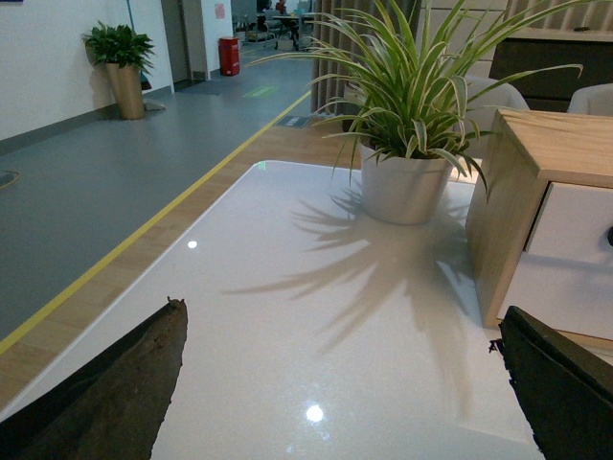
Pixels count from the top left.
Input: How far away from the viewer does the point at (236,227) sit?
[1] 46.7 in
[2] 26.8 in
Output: 2
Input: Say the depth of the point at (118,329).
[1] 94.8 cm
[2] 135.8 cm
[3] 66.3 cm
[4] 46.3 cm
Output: 4
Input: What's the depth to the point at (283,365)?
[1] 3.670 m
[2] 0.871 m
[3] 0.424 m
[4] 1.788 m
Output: 3
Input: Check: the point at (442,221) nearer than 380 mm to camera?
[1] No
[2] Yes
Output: 1
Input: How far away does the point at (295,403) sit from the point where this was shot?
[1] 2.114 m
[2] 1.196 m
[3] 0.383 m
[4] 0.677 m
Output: 3
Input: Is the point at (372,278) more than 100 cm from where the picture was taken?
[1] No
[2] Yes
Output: 1
